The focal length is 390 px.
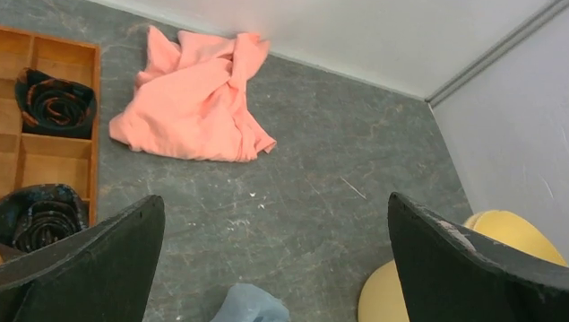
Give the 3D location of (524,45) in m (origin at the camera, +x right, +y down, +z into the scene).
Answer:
(0.580, -0.279, 0.931)

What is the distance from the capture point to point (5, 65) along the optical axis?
1.744 ft

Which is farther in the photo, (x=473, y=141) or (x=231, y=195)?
(x=473, y=141)

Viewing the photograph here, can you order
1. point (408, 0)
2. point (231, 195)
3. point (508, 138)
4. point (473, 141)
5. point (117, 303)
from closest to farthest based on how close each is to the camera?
point (117, 303) → point (231, 195) → point (408, 0) → point (508, 138) → point (473, 141)

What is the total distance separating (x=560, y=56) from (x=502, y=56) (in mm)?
137

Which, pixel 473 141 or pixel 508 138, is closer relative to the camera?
pixel 508 138

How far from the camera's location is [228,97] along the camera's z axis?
68.5cm

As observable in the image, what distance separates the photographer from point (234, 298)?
48.3 centimetres

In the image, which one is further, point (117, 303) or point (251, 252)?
point (251, 252)

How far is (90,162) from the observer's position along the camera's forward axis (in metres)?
0.501

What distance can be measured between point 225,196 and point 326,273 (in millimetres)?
211

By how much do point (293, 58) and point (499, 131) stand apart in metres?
0.540

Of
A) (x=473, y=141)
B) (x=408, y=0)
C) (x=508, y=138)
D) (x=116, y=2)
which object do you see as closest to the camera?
(x=116, y=2)

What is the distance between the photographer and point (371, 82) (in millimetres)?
1006

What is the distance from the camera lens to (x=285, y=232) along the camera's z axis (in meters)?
0.647

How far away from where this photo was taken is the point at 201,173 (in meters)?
0.621

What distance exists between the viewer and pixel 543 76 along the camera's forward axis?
2.906ft

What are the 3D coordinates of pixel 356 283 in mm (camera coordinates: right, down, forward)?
(122, 210, 669)

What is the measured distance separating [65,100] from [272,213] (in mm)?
352

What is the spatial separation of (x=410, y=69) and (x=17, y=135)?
87.8 centimetres

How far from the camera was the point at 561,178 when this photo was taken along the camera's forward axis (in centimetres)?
82.4

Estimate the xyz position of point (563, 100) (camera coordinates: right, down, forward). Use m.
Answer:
(0.608, -0.133, 0.843)

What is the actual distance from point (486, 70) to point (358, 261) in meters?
0.654
